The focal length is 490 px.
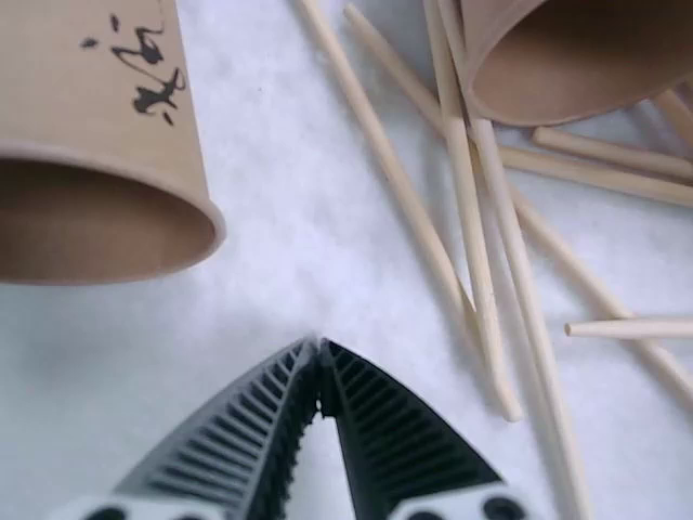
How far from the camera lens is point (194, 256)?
0.127 meters

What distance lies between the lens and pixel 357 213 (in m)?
0.142

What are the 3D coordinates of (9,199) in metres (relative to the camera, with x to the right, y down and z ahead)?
(-0.091, -0.017, 0.132)

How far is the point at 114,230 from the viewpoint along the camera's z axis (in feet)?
0.443

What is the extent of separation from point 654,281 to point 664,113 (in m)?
0.049

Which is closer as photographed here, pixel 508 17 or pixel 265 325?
pixel 508 17

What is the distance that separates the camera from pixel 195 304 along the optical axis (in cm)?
14.0

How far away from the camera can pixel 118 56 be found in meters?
0.093

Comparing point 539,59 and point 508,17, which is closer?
point 508,17

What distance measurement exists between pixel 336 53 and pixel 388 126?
0.089 feet

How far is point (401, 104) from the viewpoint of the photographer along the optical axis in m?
0.147

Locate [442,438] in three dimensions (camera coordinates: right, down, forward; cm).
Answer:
(1.8, 3.4, 9.3)

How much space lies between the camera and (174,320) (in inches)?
5.51

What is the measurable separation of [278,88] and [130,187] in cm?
5.3

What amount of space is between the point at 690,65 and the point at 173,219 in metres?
0.136

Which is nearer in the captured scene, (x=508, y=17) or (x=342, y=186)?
(x=508, y=17)

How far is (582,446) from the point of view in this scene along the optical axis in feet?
0.423
